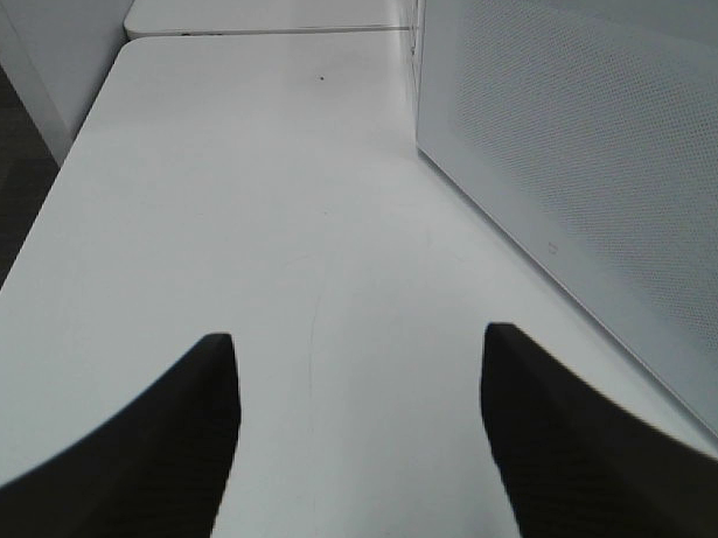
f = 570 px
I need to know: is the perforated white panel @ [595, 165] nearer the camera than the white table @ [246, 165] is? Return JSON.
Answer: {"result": true}
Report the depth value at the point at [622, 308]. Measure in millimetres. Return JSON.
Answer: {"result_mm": 374}
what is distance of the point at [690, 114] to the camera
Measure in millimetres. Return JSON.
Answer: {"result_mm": 272}
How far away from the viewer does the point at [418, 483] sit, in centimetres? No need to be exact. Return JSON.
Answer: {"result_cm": 34}
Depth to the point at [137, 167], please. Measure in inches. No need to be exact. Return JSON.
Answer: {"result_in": 21}
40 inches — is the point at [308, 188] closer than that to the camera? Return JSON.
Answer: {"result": true}
